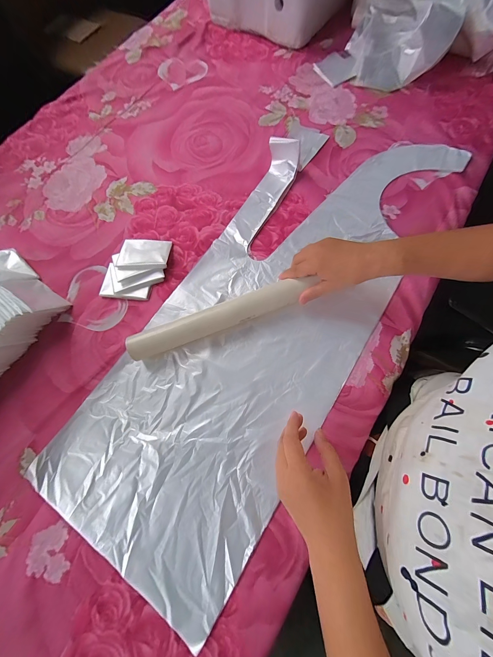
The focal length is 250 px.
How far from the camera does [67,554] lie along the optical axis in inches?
12.50

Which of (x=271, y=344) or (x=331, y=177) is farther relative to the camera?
(x=331, y=177)

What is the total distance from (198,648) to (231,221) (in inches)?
22.98

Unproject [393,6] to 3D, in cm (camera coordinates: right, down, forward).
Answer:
(31.5, -68.6, 53.1)

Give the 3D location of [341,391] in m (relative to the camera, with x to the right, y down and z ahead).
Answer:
(0.138, 0.092, 0.359)

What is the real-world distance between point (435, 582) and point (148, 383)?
36.7 centimetres

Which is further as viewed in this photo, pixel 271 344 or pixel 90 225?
pixel 90 225

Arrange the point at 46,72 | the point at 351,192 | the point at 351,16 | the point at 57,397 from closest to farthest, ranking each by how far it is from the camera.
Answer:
the point at 57,397, the point at 351,192, the point at 351,16, the point at 46,72

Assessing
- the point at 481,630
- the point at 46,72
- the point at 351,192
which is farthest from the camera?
the point at 46,72

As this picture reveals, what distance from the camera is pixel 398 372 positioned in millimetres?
369

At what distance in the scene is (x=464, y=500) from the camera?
0.187 meters

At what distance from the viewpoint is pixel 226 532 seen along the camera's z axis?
31.3cm

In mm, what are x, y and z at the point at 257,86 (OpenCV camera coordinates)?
(27, -553, 575)

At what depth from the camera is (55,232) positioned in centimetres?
48.3

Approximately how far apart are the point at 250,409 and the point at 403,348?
0.818ft

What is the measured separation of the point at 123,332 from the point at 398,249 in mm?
421

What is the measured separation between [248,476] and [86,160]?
68.5 cm

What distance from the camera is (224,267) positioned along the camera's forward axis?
0.438 meters

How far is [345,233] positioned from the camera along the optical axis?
441mm

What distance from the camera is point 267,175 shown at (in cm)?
49.3

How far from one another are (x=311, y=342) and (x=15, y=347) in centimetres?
45.8

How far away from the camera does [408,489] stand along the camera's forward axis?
0.226 meters
